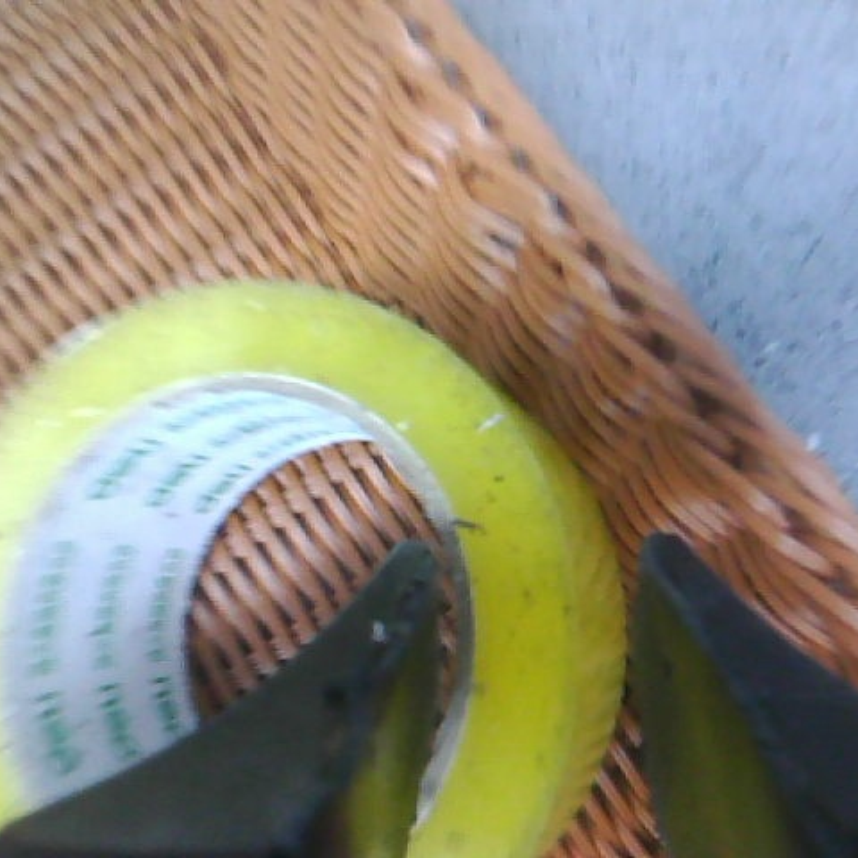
Is the brown wicker basket at pixel (149,147) leftward or rightward of the gripper?
Options: right | left
Answer:
left
Robot, how far are your fingertips from the yellow tape at pixel (538,549)?
Answer:
13 mm.
Relative to the claw's center line in the wrist camera, how far up or down is the brown wicker basket at pixel (149,147)?
Options: down by 52 mm | up by 52 mm
Answer:
up by 52 mm
Estimate the distance from the camera to the brown wicker basket at pixel (149,147).
Options: 419 mm | 116 mm | 220 mm | 796 mm
Answer:
220 mm
